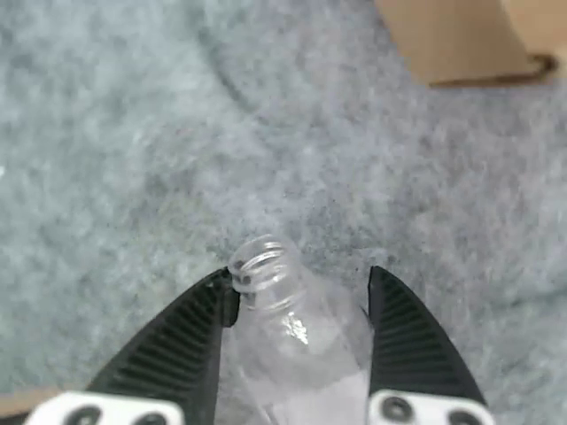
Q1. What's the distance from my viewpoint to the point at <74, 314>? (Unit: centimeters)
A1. 13.4 centimeters.

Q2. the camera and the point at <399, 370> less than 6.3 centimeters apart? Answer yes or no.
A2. No.

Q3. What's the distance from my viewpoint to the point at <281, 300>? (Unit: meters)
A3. Around 0.129 meters.

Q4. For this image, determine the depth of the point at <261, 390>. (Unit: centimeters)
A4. Somewhere near 13.8 centimeters.

